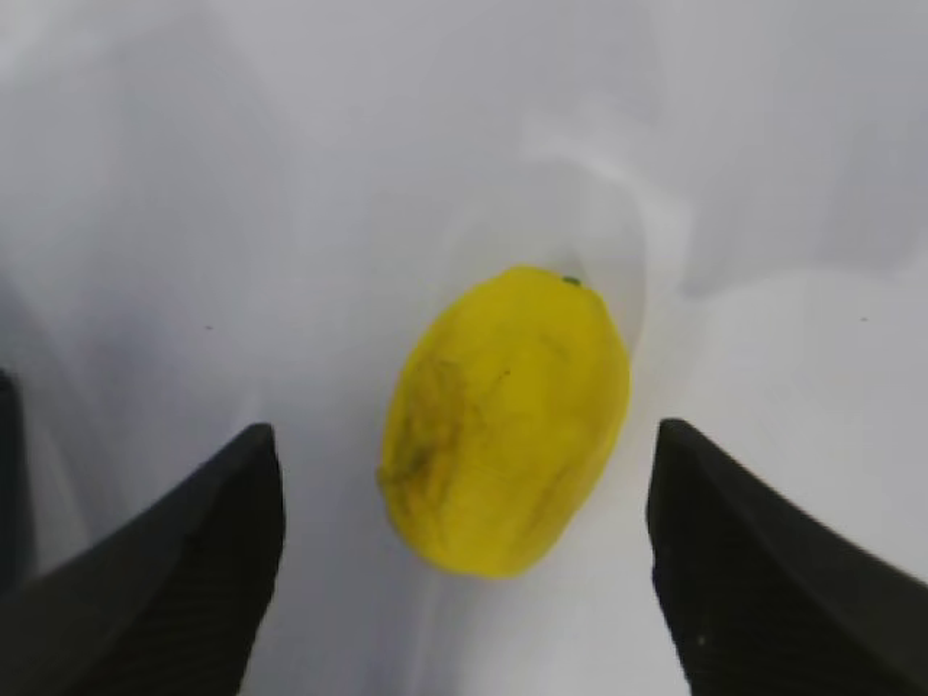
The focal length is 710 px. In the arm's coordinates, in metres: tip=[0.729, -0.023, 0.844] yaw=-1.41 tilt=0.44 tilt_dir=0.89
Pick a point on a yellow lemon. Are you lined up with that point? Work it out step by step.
Yellow lemon: at (508, 409)
Going straight down, the gripper lands at: (483, 445)
Gap right in the image ≈ 0.004 m
Gap up in the image ≈ 0.006 m
Image right, in the arm's axes = (cos(yaw), sin(yaw)) = (cos(-1.41), sin(-1.41)) = (0.160, -0.987)
Image up, in the arm's axes = (-sin(yaw), cos(yaw)) = (0.987, 0.160)
Move = gap right × image right + gap up × image up = 0.004 × (0.160, -0.987) + 0.006 × (0.987, 0.160) = (0.007, -0.003) m
Target = tip + move = (0.729, -0.023) + (0.007, -0.003) = (0.736, -0.026) m
Length of the move = √(0.007² + (-0.003)²) = 0.008 m
Lined up (within 0.02 m)? 0.008 < 0.02, so yes
